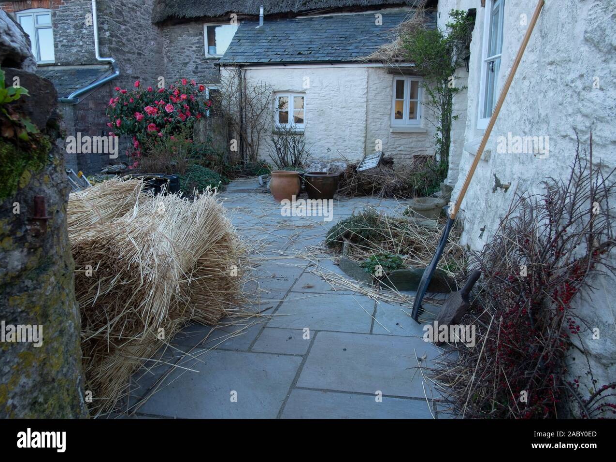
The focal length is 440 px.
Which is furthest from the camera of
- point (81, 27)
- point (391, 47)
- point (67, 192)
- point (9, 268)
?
point (81, 27)

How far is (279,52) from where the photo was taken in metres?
12.2

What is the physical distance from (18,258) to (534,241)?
8.28 ft

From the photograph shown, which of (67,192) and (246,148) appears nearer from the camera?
(67,192)

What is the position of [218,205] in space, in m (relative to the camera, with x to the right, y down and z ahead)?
(-0.79, -0.22, 3.91)

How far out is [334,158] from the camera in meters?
11.9

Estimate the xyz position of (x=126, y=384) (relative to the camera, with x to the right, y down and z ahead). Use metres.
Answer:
(-1.08, 0.92, 2.65)

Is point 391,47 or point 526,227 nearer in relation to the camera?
point 526,227

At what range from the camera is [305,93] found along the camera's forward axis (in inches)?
476

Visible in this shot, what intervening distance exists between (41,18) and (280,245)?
1320cm

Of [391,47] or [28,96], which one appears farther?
[391,47]

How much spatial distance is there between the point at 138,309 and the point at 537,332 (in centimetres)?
226

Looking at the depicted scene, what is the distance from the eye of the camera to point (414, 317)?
3.61m

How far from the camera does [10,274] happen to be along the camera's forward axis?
5.41 feet

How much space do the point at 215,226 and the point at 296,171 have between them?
19.0ft

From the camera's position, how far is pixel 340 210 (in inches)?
314

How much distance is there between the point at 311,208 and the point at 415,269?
4302 millimetres

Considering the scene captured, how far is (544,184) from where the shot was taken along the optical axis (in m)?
2.83

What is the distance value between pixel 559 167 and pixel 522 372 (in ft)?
3.97

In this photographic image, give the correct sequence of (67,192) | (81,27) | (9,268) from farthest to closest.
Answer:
(81,27) → (67,192) → (9,268)

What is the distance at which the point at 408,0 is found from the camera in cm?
1277

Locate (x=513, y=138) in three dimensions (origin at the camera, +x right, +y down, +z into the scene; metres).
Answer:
(1.63, -0.74, 3.54)

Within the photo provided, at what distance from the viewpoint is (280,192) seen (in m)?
8.77
